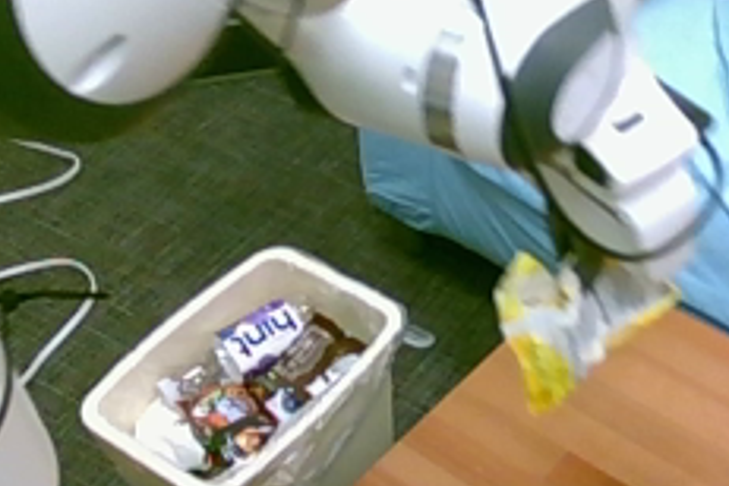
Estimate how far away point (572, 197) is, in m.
0.824
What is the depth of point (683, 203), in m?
0.768
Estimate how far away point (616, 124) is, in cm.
74.4
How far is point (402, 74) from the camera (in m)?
0.653
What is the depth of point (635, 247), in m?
0.774
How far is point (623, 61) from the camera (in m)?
0.738
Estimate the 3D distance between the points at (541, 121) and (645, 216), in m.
0.139
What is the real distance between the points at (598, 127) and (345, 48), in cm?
16.8
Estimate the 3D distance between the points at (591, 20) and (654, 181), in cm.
13.5
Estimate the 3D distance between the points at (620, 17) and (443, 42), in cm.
12.4
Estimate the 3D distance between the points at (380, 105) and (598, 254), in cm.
27.1
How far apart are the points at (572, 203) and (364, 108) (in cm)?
19.9
